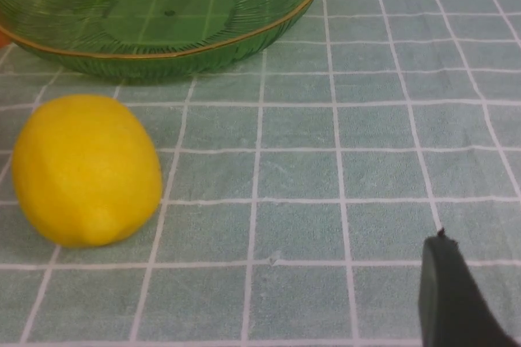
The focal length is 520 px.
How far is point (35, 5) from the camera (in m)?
0.41
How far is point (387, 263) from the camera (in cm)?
25.5
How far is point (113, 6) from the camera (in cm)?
45.1
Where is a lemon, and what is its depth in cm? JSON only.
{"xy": [88, 184], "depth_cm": 23.4}
